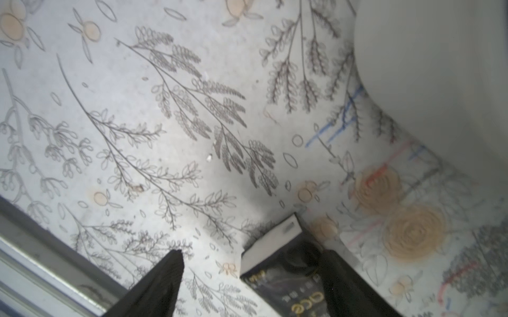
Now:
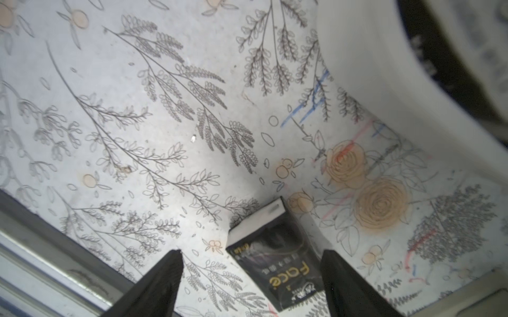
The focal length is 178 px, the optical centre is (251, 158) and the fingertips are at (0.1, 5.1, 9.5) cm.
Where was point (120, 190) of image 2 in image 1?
[131, 209]
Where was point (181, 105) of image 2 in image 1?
[197, 123]
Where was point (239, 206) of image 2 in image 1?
[256, 229]
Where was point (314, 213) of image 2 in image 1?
[338, 239]
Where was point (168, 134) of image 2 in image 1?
[183, 153]
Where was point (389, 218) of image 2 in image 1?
[423, 247]
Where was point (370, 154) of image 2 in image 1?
[405, 179]
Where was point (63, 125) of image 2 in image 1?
[74, 142]
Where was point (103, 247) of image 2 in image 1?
[113, 265]
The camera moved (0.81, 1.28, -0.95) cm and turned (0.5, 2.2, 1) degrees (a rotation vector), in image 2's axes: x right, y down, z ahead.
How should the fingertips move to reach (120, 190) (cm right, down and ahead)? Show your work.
Same point in image 1: (131, 209)
Lens distortion: small
With the camera's turn undone = (131, 209) rotated by (-0.5, -2.2, -1) degrees = (121, 214)
Shift in y = 214 - 190 = 24 px
Pixels from centre = 214 - 158 = 56 px
Depth = (focal length * move down - pixels from centre * move ahead) / shift = (178 * 1.28 - 56 * (-0.95)) / 24 = (227.84 - (-53.2)) / 24 = 281.04 / 24 = 11.7 cm
Right of the camera = (x - centre x) * depth / focal length = (120 - 251) * 11.7 / 178 = -8.6 cm
Down from the camera = (y - centre y) * depth / focal length = (190 - 158) * 11.7 / 178 = 2.1 cm
Offset = (right, down, depth) - fingertips = (-8.6, 2.1, 11.7) - (0.1, 5.1, 9.5) = (-8.7, -3.0, 2.2) cm
Would the fingertips close on that exact spot? no
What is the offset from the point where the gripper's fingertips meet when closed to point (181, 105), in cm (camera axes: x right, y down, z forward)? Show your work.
Same point in image 1: (197, 123)
Lens distortion: small, but non-square pixels can throw off triangulation
Depth ~ 10.8 cm
Right of the camera ~ -4.3 cm
Down from the camera ~ -3.0 cm
Offset = (right, down, depth) - fingertips = (-4.3, -3.0, 10.8) - (0.1, 5.1, 9.5) = (-4.4, -8.1, 1.3) cm
Would the fingertips close on that exact spot? no
